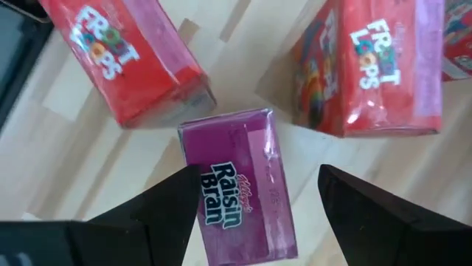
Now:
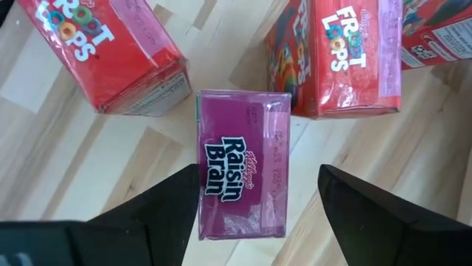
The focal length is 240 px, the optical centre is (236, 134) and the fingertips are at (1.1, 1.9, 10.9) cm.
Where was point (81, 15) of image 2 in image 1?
[110, 36]
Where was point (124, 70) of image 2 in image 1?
[147, 88]
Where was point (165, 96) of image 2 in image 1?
[188, 110]
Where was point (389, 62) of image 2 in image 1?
[426, 79]
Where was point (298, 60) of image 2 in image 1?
[324, 74]
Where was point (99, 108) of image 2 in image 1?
[123, 124]
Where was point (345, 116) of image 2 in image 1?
[376, 136]
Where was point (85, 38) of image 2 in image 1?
[113, 58]
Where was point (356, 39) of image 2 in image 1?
[389, 54]
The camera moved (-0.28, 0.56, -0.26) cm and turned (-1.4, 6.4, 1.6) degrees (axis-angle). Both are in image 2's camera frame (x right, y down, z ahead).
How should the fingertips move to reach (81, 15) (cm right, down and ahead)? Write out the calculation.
In image 1: (110, 36)
Lens distortion: small
With the camera's turn undone = (110, 36) rotated by (1.4, -6.4, -1.6) degrees = (69, 26)
Disparity in x = 69 - 81 = -12 px
Pixels from centre = 69 - 236 = -167 px
Depth = (focal length * move right - pixels from centre * move ahead) / disparity = (240 * (-0.28) - (-167) * (-0.26)) / (-12) = (-67.2 - 43.42) / (-12) = -110.62 / (-12) = 9.2 cm
Right of the camera = (x - centre x) * depth / focal length = (81 - 236) * 9.2 / 240 = -5.9 cm
Down from the camera = (y - centre y) * depth / focal length = (15 - 134) * 9.2 / 240 = -4.6 cm
Offset = (right, down, depth) - fingertips = (-5.9, -4.6, 9.2) - (1.1, 1.9, 10.9) = (-7.0, -6.5, -1.7) cm
Would closing now pinch that exact spot? no
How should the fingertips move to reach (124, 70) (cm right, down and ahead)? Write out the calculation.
In image 1: (147, 88)
Lens distortion: small
With the camera's turn undone = (147, 88) rotated by (1.4, -6.4, -1.6) degrees = (113, 82)
Disparity in y = 82 - 70 = 12 px
Pixels from centre = 82 - 134 = -52 px
Depth = (focal length * move down - pixels from centre * move ahead) / disparity = (240 * 0.56 - (-52) * (-0.26)) / 12 = (134.4 - 13.52) / 12 = 120.88 / 12 = 10.1 cm
Right of the camera = (x - centre x) * depth / focal length = (124 - 236) * 10.1 / 240 = -4.7 cm
Down from the camera = (y - centre y) * depth / focal length = (70 - 134) * 10.1 / 240 = -2.7 cm
Offset = (right, down, depth) - fingertips = (-4.7, -2.7, 10.1) - (1.1, 1.9, 10.9) = (-5.8, -4.6, -0.8) cm
Would closing now pinch that exact spot? no
